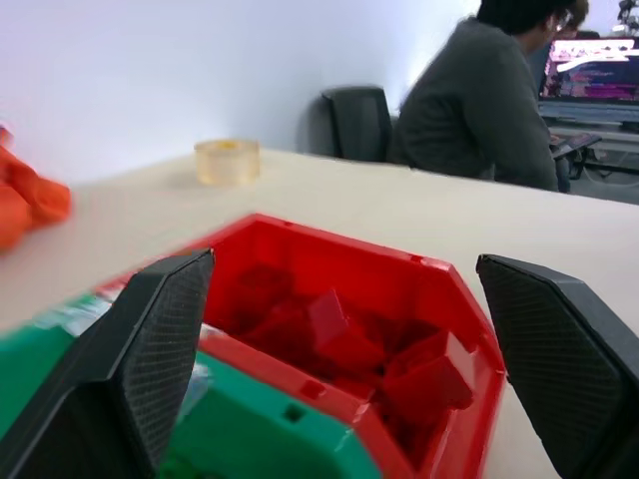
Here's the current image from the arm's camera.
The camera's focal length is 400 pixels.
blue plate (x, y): blue plate not found
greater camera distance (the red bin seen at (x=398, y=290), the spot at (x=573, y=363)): the red bin seen at (x=398, y=290)
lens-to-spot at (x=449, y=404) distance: 18.3 cm
